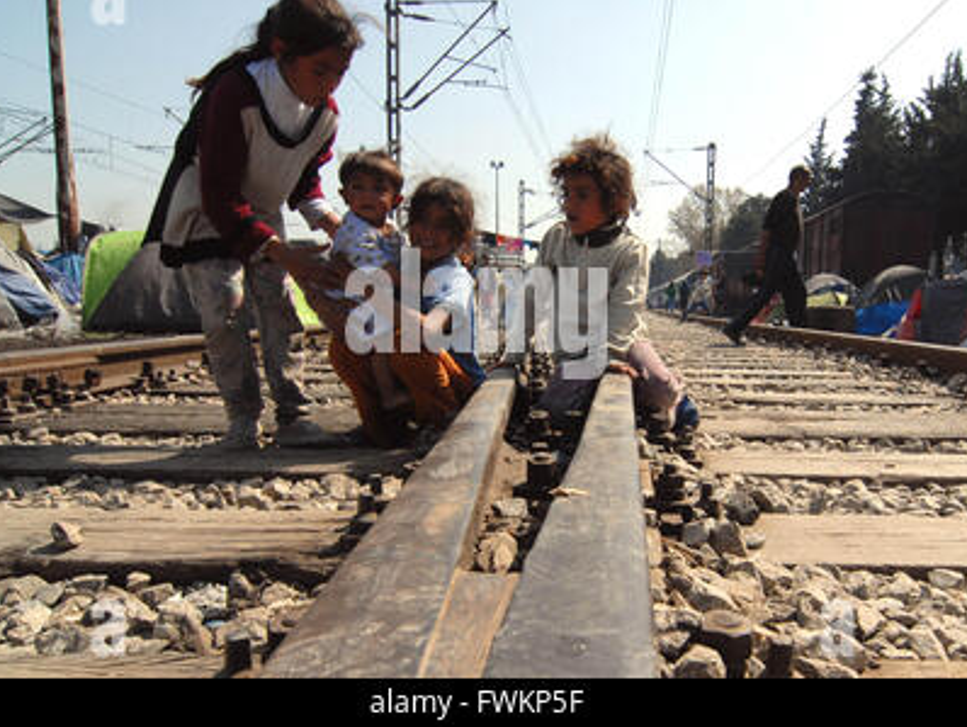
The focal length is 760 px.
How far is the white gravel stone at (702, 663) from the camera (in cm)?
99.2
